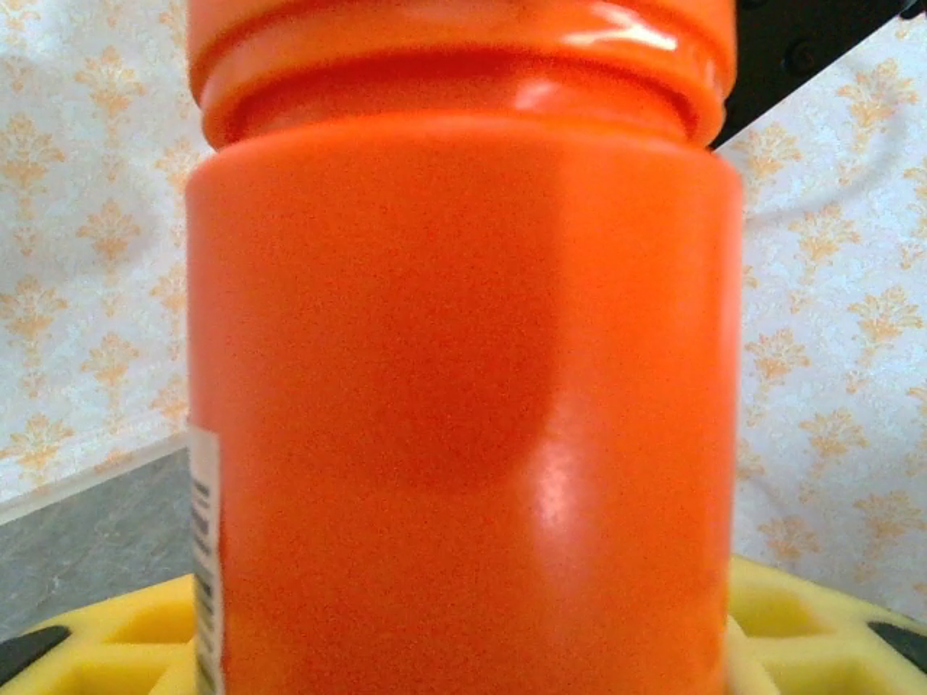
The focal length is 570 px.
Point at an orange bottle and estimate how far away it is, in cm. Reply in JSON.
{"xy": [465, 213], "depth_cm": 4.3}
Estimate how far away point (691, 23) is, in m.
0.049
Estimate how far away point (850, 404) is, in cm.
54.3
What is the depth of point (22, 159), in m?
0.434
